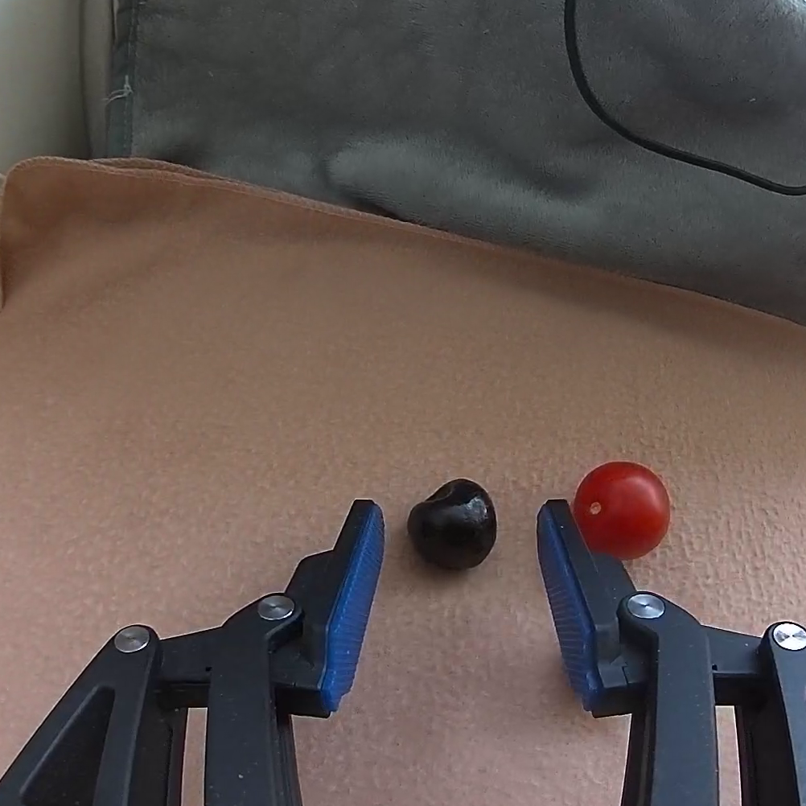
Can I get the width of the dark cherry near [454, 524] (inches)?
approx. 1.0 in
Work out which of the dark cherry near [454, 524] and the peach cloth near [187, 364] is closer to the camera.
the dark cherry
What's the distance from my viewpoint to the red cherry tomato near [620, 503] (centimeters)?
approx. 13.9 cm
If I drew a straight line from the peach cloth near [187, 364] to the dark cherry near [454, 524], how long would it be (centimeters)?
approx. 10.5 cm
